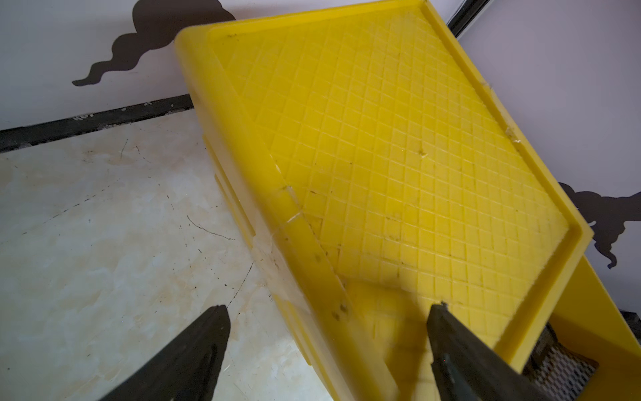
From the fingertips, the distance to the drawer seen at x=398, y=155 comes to 8 centimeters.
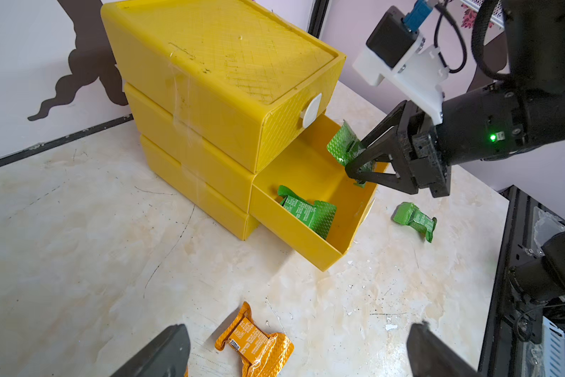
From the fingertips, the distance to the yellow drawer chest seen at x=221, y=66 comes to 23 centimeters.
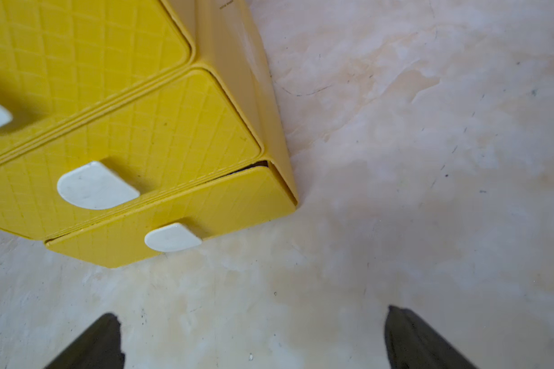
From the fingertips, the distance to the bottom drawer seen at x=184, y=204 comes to 12 centimeters.
